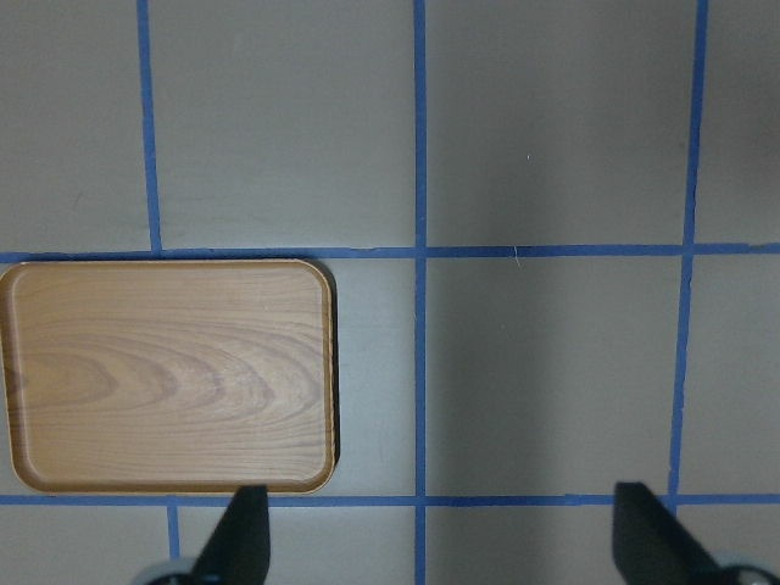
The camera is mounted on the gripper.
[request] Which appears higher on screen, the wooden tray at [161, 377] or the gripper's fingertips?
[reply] the wooden tray at [161, 377]
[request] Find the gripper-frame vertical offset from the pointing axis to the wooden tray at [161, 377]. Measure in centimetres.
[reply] down: 6.0 centimetres
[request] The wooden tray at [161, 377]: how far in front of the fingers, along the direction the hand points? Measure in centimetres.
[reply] roughly 36.9 centimetres
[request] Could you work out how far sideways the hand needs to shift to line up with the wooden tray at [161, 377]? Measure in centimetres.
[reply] left: 23.2 centimetres
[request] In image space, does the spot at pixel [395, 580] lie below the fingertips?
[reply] yes
